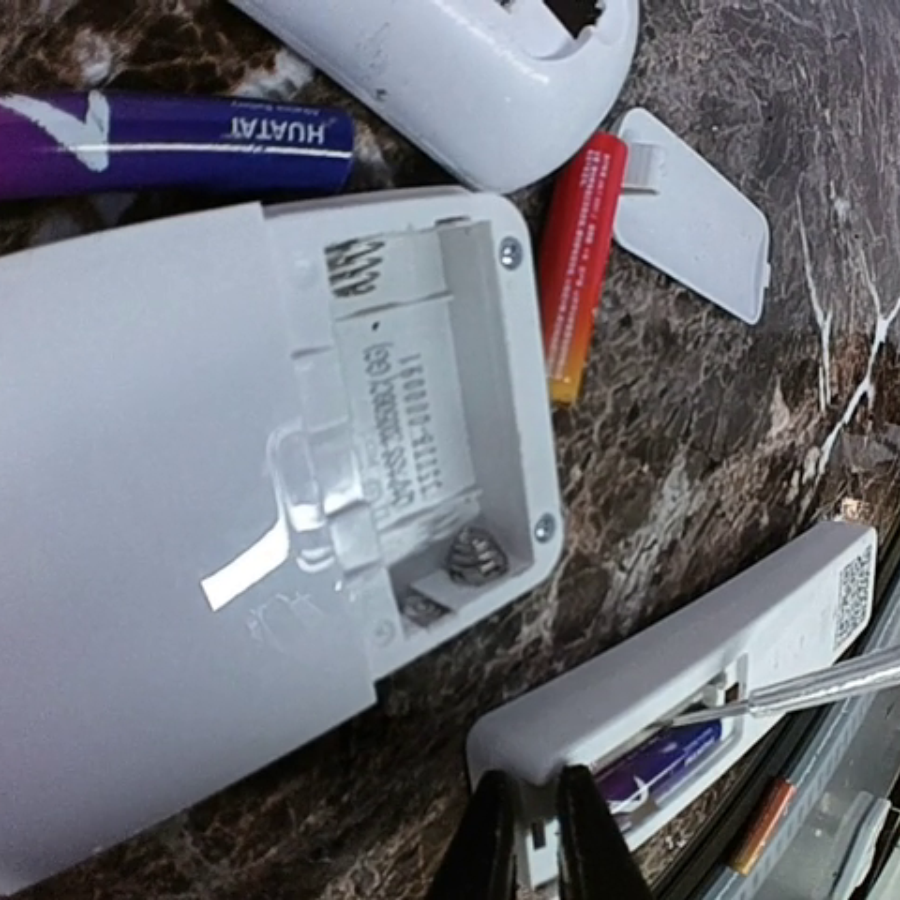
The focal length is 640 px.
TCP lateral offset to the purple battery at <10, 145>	left: 0.046 metres
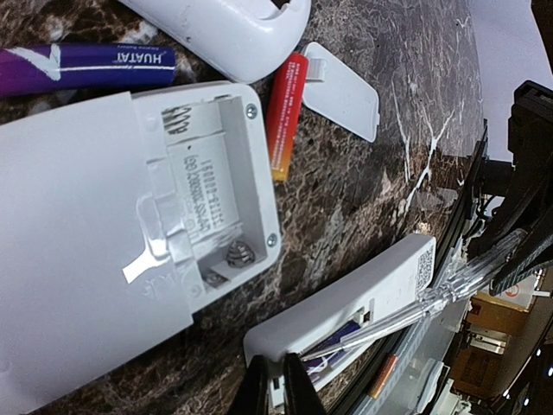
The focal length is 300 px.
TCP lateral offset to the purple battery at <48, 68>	left: 0.044 metres
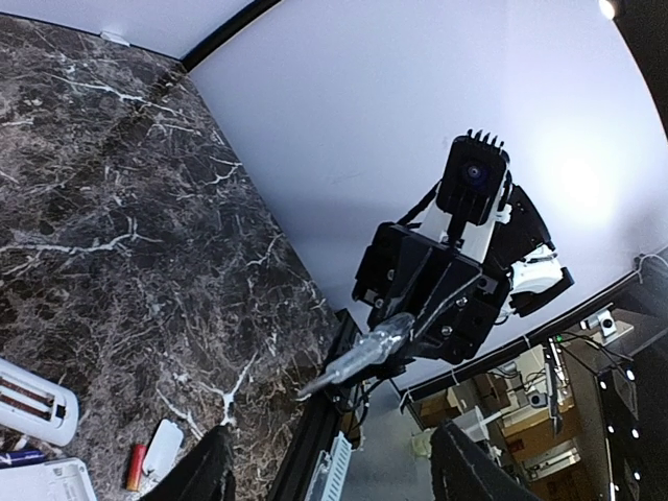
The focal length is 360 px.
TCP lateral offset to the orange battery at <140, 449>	left: 0.159 metres
